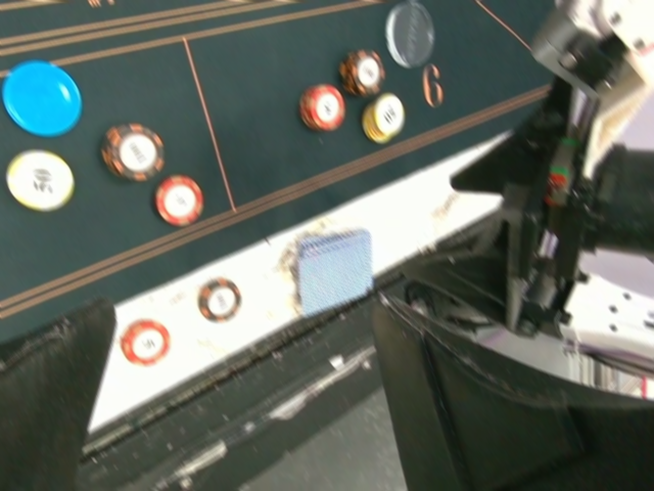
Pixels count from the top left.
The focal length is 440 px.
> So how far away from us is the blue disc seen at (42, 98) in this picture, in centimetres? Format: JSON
{"answer_cm": 31.1}
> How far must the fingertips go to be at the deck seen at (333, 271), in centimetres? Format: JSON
{"answer_cm": 31.7}
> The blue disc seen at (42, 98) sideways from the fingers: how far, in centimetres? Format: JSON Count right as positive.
{"right_cm": -15.0}
